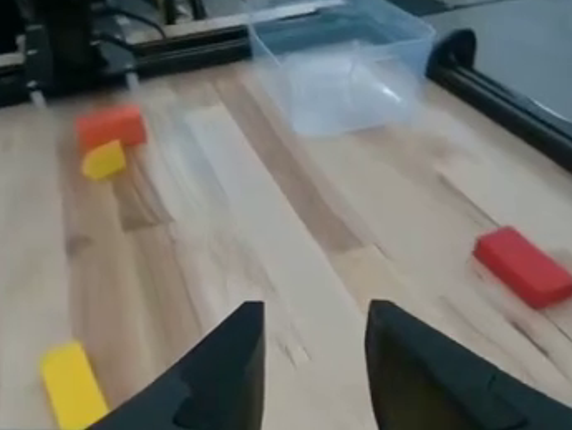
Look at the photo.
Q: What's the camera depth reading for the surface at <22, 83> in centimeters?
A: Approximately 59.1 cm
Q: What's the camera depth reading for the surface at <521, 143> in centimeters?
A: Approximately 48.9 cm
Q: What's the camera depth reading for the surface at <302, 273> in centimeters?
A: Approximately 36.6 cm
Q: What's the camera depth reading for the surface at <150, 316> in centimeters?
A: Approximately 33.9 cm
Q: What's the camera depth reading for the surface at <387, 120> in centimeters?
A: Approximately 52.5 cm
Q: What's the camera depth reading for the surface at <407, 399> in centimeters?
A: Approximately 8.1 cm
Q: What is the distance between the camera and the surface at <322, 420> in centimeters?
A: Approximately 27.7 cm
